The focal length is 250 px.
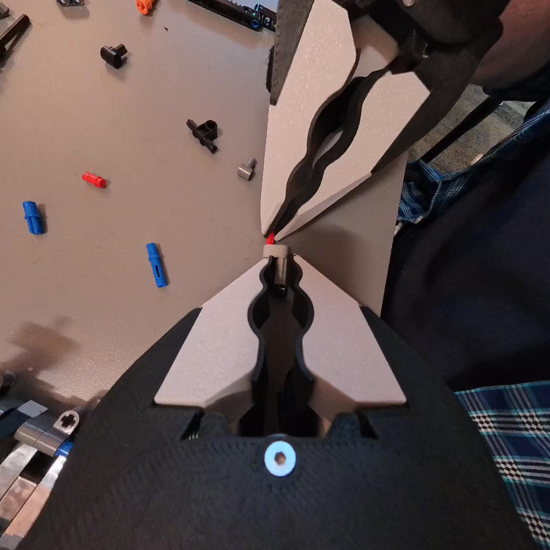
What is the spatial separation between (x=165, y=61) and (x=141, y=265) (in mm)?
141

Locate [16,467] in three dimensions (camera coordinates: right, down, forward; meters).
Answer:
(-0.098, 0.074, 0.096)

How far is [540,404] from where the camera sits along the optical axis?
0.106m

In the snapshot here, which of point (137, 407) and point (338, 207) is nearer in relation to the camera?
point (137, 407)

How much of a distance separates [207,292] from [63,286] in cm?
6.7

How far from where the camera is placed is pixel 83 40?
16.3 centimetres

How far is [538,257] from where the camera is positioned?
0.442ft

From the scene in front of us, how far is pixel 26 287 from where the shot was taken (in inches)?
4.78

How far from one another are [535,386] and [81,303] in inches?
8.51

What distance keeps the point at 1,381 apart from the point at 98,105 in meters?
0.151

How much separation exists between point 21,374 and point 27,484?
1.70 inches

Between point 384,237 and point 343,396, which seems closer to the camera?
point 343,396

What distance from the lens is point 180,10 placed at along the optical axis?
0.190m

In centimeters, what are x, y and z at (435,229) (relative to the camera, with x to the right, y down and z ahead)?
(13.1, -3.6, 20.3)

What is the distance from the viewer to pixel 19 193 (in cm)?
13.2

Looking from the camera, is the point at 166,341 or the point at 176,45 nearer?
the point at 166,341

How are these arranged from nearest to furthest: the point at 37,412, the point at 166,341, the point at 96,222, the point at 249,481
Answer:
the point at 249,481, the point at 166,341, the point at 37,412, the point at 96,222

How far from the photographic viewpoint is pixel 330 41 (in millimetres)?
107

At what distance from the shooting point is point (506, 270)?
0.482 feet

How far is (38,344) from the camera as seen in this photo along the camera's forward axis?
4.59 inches

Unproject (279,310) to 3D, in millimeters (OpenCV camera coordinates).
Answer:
(3, 22, 149)

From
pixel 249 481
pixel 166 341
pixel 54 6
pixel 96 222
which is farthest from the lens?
pixel 54 6
